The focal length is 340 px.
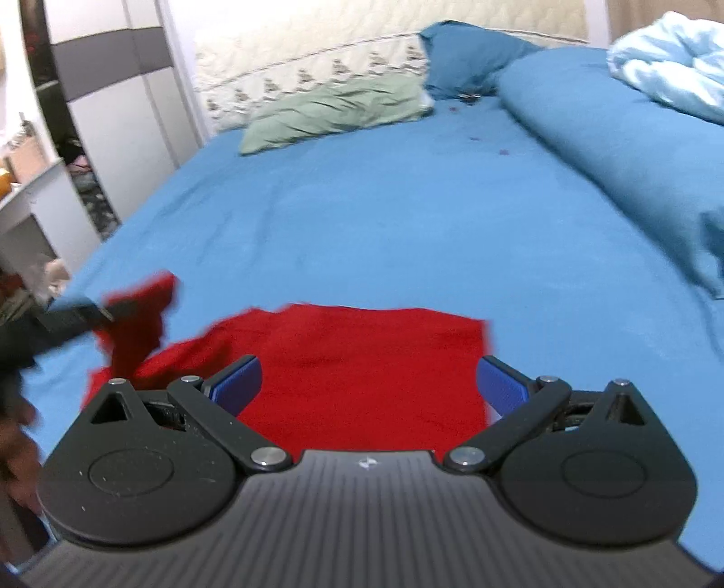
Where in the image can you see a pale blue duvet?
(669,68)

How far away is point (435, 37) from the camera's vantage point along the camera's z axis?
40.44 inches

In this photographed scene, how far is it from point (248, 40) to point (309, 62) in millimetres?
319

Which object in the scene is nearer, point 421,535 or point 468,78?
point 421,535

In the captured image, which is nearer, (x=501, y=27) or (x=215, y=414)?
(x=215, y=414)

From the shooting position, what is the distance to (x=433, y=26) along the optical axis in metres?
1.012

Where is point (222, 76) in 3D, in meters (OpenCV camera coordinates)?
(-0.641, -0.956, 1.150)

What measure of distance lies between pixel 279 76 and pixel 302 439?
1.384 metres

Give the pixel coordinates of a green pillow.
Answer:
[335,113]

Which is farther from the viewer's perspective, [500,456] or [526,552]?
[500,456]

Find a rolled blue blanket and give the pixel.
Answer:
(611, 158)

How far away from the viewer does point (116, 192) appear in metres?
0.980

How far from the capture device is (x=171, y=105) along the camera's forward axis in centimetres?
125.9

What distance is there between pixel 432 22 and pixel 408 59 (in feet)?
0.678

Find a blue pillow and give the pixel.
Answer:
[467, 59]

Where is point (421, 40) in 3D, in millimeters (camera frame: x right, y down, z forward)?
(208, -1004, 1048)

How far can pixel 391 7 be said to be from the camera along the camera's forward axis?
991 millimetres

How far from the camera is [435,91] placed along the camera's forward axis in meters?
1.084

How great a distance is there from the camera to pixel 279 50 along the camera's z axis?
1.098m

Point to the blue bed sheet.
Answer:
(384,227)

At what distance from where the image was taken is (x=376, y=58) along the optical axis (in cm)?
109.6

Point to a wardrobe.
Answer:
(116, 113)

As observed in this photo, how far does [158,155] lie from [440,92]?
123.6 centimetres
